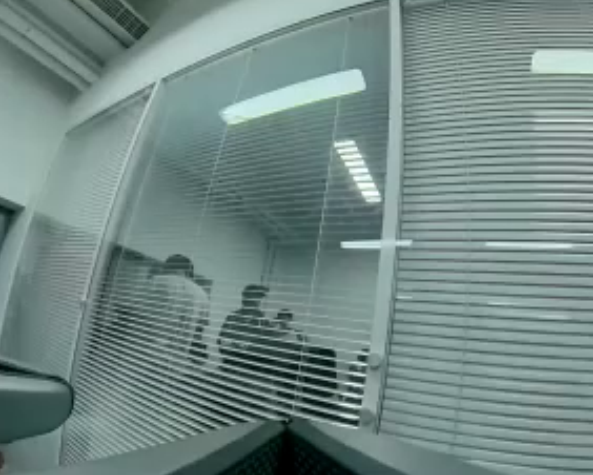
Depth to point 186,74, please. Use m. 1.451 m
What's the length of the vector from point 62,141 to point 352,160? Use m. 2.441 m
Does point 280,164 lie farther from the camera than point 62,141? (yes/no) No
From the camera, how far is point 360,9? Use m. 1.028 m
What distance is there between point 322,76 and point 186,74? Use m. 0.823 m
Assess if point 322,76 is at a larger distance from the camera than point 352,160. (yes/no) Yes
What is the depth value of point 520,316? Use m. 0.503 m
